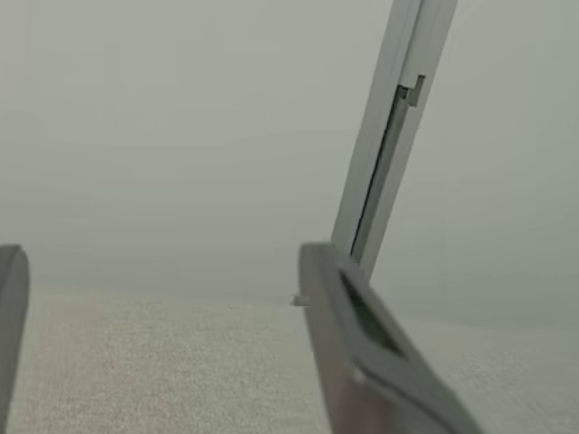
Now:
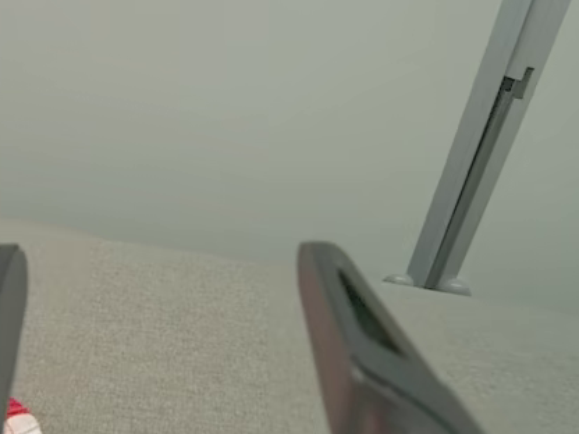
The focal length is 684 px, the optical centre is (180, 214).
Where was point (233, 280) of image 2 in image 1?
[127, 323]
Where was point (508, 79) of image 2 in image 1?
[402, 88]
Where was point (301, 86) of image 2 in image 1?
[198, 107]
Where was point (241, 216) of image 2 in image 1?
[148, 241]
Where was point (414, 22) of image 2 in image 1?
[305, 37]
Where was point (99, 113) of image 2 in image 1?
out of view
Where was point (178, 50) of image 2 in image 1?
[69, 76]
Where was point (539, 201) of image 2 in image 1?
[441, 205]
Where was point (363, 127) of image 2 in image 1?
[264, 143]
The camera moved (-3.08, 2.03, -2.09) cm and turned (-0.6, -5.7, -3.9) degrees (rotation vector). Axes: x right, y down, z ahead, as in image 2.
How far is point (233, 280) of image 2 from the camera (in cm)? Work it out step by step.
Same point in image 1: (127, 323)
Lens distortion: small
Corrected for the turn = (127, 323) rotated by (0.6, 5.7, 3.9) degrees = (188, 314)
Shift in x = 188 - 233 = -45 px
Pixels from centre = 188 - 180 = 8 px
Depth = (focal length * move right - pixels from centre * move ahead) / shift = (684 * (-3.08) - 8 * (-2.09)) / (-45) = (-2106.72 - (-16.72)) / (-45) = -2090 / (-45) = 46.4 cm
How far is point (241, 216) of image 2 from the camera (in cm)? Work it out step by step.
Same point in image 1: (148, 241)
Lens distortion: small
Corrected for the turn = (148, 241) rotated by (0.6, 5.7, 3.9) degrees = (215, 234)
Shift in x = 215 - 241 = -26 px
Pixels from centre = 215 - 180 = 35 px
Depth = (focal length * move right - pixels from centre * move ahead) / shift = (684 * (-3.08) - 35 * (-2.09)) / (-26) = (-2106.72 - (-73.15)) / (-26) = -2033.57 / (-26) = 78.2 cm
